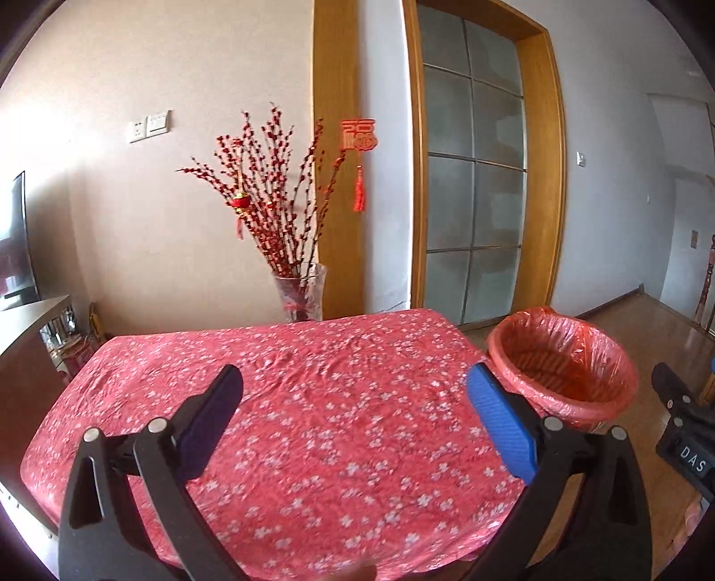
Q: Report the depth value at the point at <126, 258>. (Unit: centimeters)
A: 75.5
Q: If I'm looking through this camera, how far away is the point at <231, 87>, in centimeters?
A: 65.8
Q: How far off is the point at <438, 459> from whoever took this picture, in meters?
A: 0.216
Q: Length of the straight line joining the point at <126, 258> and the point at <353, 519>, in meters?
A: 1.083
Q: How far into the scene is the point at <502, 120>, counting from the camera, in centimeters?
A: 122.6
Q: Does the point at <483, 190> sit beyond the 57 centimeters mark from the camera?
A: yes
